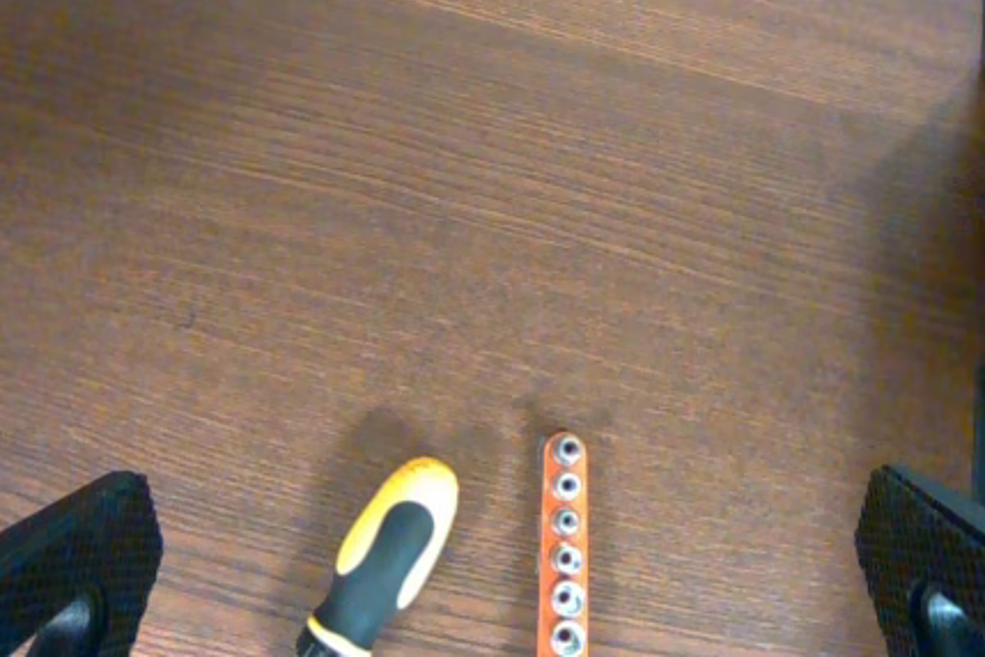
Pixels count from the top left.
Operator: From the wrist cam's point of view, where is the yellow-and-black screwdriver at column 391, row 545 relative to the gripper's aim, horizontally and vertically?
Robot: left 4.1 cm; down 12.6 cm
Operator: Could you estimate how far the orange socket rail at column 565, row 453 is from the fingertips of the gripper?
Robot: approximately 18.3 cm
Operator: Suppose you drive the end effector forward by 20 cm. Would you still come up short of the yellow-and-black screwdriver at column 391, row 545? True or false?
Robot: false
